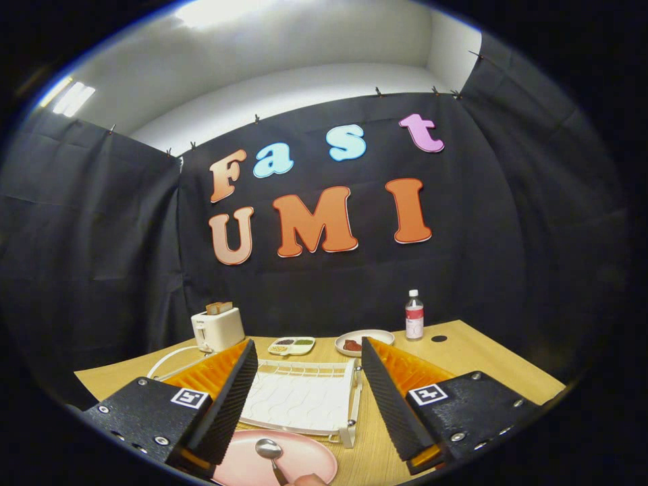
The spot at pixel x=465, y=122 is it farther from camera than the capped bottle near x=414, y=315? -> Yes.
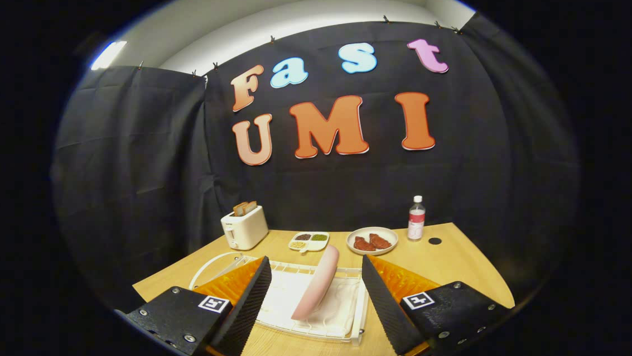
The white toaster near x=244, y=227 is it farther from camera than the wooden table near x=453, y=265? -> Yes.
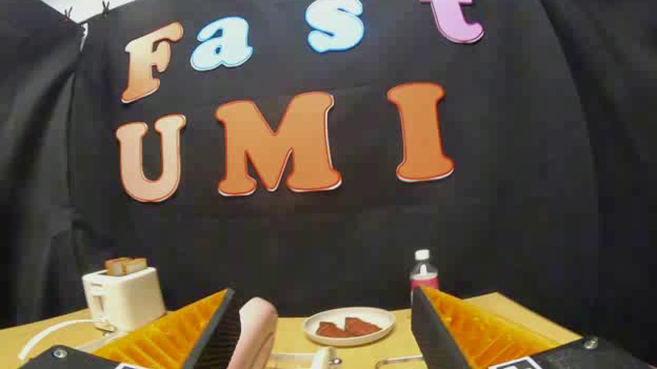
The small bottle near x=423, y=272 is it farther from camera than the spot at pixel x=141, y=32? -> No.
